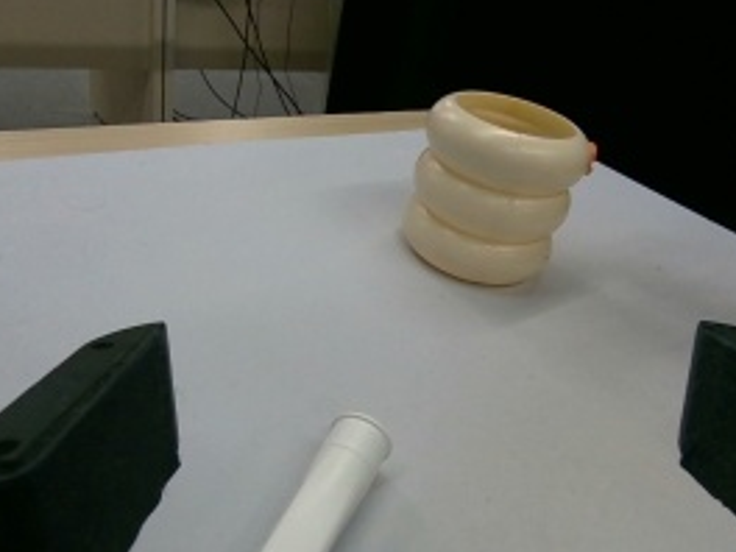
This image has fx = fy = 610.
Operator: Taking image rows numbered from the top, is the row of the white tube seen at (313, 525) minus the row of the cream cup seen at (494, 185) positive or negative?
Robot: Positive
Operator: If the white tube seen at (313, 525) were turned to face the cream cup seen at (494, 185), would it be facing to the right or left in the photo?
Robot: Right
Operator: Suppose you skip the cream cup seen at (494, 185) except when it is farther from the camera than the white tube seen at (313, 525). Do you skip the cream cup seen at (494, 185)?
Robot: No
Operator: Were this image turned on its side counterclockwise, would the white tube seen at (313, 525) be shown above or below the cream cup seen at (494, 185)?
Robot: Below
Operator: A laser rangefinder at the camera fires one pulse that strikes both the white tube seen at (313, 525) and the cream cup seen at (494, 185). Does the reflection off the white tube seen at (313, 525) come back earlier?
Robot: Yes
